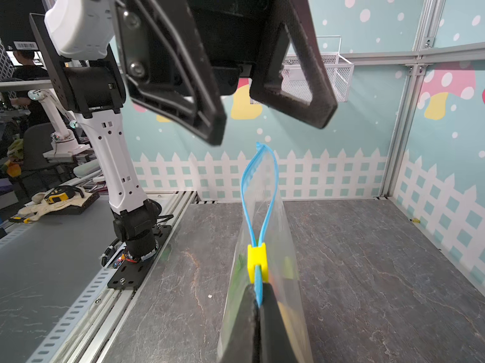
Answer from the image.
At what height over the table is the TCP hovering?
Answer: About 30.9 cm.
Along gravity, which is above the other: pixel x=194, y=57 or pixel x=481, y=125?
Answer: Pixel x=194, y=57.
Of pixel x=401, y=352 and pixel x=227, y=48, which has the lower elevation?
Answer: Pixel x=401, y=352.
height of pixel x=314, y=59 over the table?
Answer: About 39.8 cm.
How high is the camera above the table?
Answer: About 39.5 cm.
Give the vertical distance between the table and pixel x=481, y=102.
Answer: About 31.8 cm.
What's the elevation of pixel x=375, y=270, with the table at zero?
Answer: About 0.0 cm.
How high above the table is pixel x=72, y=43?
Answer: About 43.2 cm.
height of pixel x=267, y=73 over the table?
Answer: About 39.2 cm.
